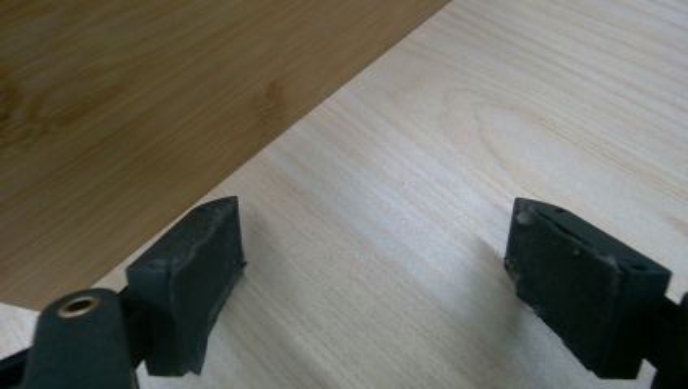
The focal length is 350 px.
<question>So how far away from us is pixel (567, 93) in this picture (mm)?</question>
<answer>approx. 138 millimeters</answer>
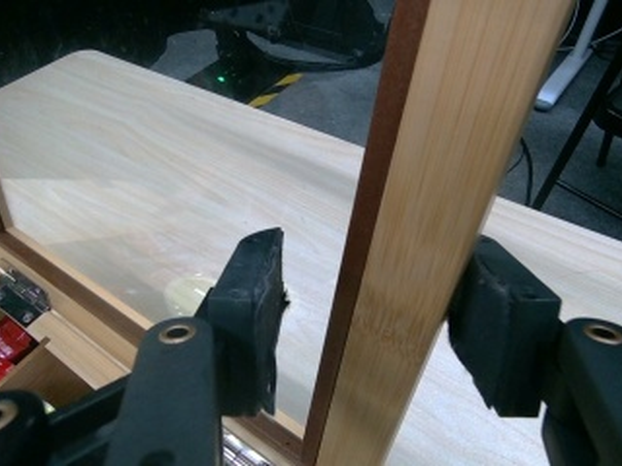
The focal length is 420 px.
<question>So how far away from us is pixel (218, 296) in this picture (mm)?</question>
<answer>approx. 72 millimeters</answer>
